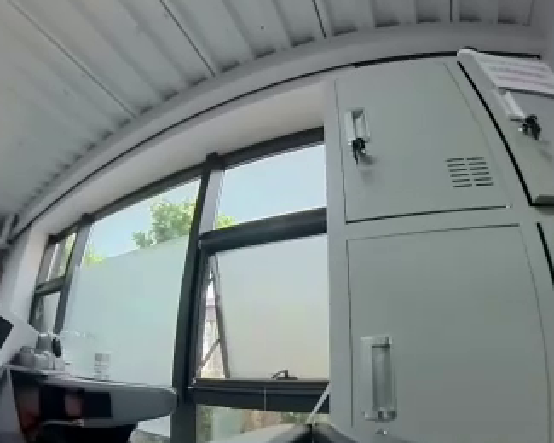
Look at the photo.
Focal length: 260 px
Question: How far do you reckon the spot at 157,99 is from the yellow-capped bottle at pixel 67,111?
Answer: no yellow-capped bottle in this image

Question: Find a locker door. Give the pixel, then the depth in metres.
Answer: 444,355, 0.242 meters

